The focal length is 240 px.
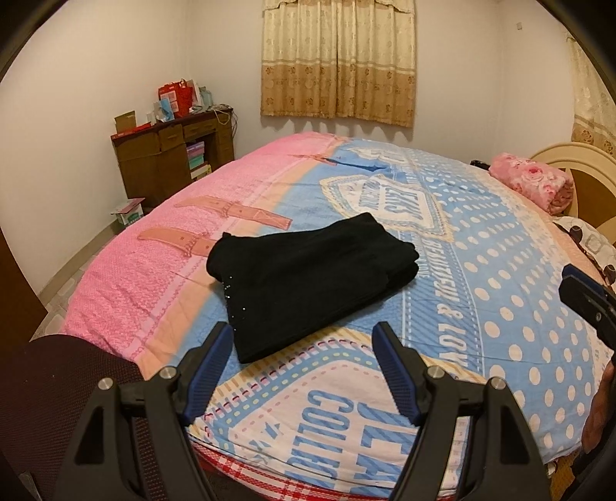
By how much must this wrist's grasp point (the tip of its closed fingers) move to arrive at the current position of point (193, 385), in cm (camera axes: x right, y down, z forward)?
(-3.7, 0.8, -6.2)

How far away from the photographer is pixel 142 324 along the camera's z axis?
10.29 inches

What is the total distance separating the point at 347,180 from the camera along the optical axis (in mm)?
637

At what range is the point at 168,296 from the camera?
29.5 centimetres

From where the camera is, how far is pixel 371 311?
29.5 cm

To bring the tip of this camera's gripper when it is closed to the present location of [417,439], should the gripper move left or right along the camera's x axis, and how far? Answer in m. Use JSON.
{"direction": "right", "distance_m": 0.034}

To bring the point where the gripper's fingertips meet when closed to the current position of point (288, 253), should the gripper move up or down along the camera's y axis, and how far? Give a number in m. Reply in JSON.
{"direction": "up", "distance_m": 0.049}

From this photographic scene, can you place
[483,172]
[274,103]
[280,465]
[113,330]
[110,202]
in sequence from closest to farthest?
[280,465]
[113,330]
[483,172]
[110,202]
[274,103]

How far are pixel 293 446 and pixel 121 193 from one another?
2.25 meters

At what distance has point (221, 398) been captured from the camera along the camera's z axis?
213 millimetres

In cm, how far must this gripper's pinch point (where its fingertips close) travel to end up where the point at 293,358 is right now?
13.9

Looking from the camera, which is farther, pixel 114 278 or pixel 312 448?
pixel 114 278

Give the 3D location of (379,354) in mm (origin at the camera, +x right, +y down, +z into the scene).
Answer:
(38, 44, 103)

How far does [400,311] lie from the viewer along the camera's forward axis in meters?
0.29

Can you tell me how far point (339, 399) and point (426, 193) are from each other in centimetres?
63.8

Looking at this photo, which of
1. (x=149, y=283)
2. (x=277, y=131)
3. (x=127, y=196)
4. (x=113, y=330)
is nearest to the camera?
(x=113, y=330)

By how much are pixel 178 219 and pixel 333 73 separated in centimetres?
210.4

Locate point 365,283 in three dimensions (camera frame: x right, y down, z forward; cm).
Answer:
(8.3, 2.6, 29.3)

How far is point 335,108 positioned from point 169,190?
5.341 feet

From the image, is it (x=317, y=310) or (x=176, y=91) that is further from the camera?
(x=176, y=91)

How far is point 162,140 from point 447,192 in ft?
5.78

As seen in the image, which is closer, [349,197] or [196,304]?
[196,304]

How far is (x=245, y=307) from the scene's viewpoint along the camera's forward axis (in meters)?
0.25

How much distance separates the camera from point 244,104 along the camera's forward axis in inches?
79.99

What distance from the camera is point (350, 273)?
1.003ft

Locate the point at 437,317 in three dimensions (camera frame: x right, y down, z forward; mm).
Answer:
(187, 73, 277)

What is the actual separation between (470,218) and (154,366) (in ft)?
2.44
